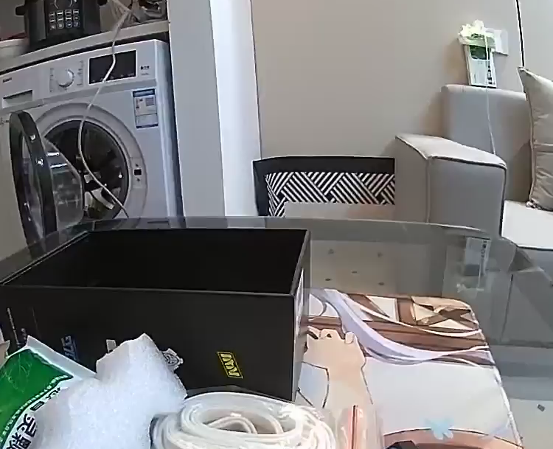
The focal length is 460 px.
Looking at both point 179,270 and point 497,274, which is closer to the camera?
point 179,270

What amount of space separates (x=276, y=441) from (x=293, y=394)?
1.80 inches

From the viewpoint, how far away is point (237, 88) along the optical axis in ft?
4.61

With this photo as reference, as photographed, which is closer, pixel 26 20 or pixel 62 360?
pixel 62 360

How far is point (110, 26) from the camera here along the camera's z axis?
4.743 feet

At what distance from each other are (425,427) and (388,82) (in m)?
1.58

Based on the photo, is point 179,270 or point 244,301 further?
point 179,270

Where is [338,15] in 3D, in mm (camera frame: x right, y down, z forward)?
(259, -799, 1587)

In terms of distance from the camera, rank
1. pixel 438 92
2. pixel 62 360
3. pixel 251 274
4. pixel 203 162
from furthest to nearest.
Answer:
pixel 438 92 → pixel 203 162 → pixel 251 274 → pixel 62 360

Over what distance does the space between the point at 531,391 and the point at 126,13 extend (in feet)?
4.84

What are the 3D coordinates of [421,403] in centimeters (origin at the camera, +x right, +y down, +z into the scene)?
(8.7, 9.7, 23.6)

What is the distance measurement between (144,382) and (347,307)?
0.719ft

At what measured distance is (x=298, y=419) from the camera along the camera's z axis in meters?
0.20

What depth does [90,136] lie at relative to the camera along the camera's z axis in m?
1.25

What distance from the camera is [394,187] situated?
66.64 inches

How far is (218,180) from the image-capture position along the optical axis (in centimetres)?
127.3

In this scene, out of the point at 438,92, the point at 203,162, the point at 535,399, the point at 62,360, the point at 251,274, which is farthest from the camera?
the point at 438,92

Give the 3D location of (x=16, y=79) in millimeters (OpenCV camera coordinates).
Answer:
(-795, -512, 1236)

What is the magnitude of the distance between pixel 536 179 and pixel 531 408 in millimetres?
1341

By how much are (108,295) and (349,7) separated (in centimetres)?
165.4

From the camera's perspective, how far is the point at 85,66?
119.4 cm

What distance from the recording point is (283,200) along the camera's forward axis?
1.77m

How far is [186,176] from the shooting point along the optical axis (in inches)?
50.41
